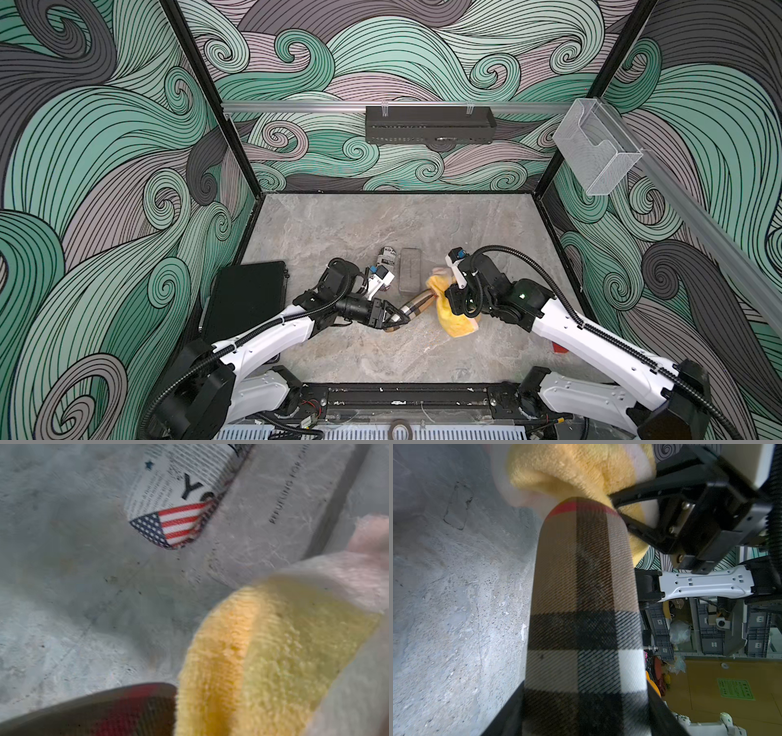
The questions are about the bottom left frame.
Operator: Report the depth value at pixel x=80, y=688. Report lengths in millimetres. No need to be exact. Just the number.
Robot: 317
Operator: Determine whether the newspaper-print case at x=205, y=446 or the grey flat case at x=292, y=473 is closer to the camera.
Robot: grey flat case
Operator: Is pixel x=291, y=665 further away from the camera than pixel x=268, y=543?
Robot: No
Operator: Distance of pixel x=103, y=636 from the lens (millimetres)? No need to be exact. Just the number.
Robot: 319
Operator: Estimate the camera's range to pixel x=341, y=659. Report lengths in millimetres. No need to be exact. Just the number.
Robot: 74
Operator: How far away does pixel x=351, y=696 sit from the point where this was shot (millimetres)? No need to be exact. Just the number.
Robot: 64
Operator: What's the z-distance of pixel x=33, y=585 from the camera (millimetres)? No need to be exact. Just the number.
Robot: 363
